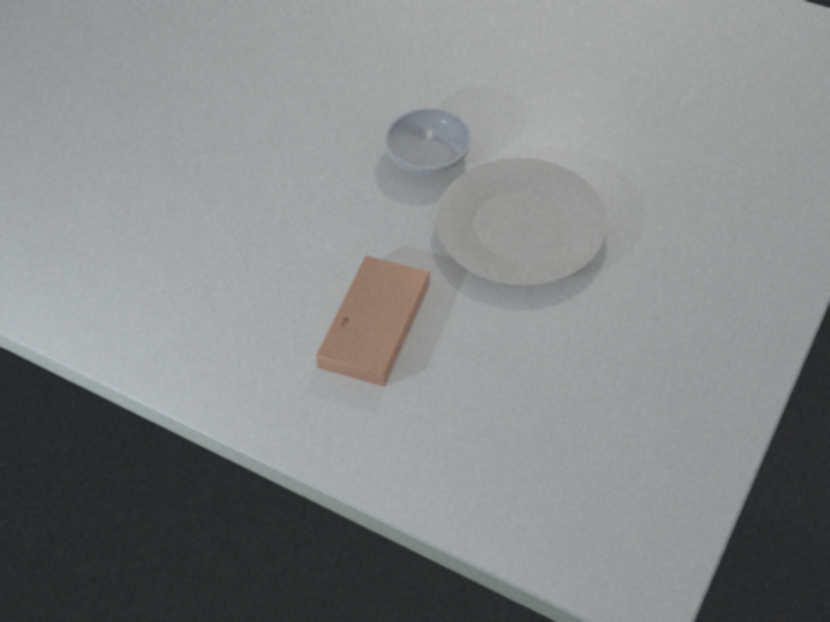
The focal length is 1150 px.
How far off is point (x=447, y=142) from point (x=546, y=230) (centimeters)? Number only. 16.0
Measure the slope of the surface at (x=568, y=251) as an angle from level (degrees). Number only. 20
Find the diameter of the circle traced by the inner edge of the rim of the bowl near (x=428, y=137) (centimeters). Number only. 8.4
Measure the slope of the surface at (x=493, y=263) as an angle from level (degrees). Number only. 20
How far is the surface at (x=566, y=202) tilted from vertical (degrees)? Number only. 66
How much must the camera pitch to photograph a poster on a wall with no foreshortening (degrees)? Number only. 53
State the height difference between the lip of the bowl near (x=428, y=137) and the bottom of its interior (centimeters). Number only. 2.4
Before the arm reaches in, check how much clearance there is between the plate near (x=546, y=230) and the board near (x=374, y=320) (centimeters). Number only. 3.0
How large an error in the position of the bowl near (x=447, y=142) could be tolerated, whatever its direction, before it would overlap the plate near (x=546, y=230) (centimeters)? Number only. 1.1
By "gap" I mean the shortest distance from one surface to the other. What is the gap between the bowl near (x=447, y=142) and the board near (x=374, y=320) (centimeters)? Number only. 11.9
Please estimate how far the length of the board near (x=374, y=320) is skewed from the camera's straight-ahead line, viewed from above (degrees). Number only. 22
